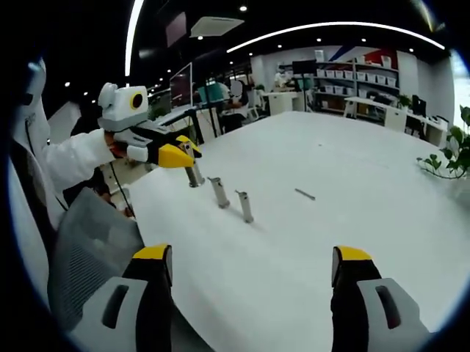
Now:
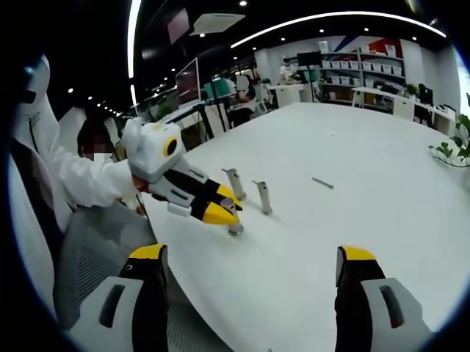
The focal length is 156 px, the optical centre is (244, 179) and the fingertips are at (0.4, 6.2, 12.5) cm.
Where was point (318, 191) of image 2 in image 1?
[300, 202]
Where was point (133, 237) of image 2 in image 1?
[120, 237]
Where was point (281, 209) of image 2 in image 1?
[263, 218]
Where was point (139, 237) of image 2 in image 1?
[126, 237]
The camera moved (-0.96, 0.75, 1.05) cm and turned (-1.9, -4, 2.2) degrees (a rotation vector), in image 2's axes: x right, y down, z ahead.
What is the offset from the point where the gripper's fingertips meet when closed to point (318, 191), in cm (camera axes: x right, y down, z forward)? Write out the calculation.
Match in image 1: (300, 202)
Lens distortion: small
With the camera's turn undone = (300, 202) rotated by (1.9, 4, -2.2) degrees = (313, 195)
Parallax in x = 313 - 318 = -5 px, too small to triangulate
Depth ≈ 27.5 cm
Right of the camera ≈ 14.2 cm
Down from the camera ≈ 2.3 cm
From the fingertips = (right, down, depth) - fingertips = (14.2, 2.3, 27.5) - (0.4, 6.2, 12.5) = (13.8, -3.9, 15.0) cm
Between the fingers? no
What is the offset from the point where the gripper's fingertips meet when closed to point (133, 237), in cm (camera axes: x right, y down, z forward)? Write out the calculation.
Match in image 1: (120, 237)
Lens distortion: too large to triangulate
Depth ≈ 24.3 cm
Right of the camera ≈ -22.8 cm
Down from the camera ≈ 11.8 cm
From the fingertips = (right, down, depth) - fingertips = (-22.8, 11.8, 24.3) - (0.4, 6.2, 12.5) = (-23.2, 5.6, 11.8) cm
Between the fingers? no
